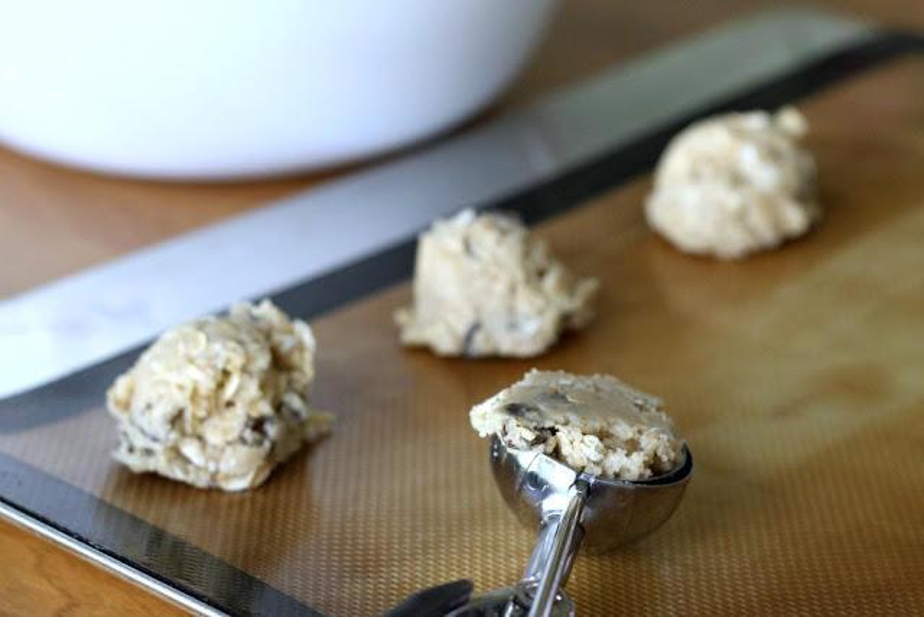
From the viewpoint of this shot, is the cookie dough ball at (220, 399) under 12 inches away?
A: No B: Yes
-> A: No
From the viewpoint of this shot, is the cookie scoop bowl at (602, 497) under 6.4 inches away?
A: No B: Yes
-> A: No
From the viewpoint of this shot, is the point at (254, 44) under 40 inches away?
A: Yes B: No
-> A: Yes
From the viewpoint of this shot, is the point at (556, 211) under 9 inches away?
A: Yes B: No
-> B: No
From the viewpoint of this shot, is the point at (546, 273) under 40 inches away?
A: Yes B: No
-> A: Yes
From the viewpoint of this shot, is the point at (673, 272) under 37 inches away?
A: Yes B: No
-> A: Yes
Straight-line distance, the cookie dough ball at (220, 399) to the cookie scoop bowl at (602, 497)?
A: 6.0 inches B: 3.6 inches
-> B: 3.6 inches
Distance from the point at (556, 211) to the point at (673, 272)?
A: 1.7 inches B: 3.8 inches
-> A: 1.7 inches
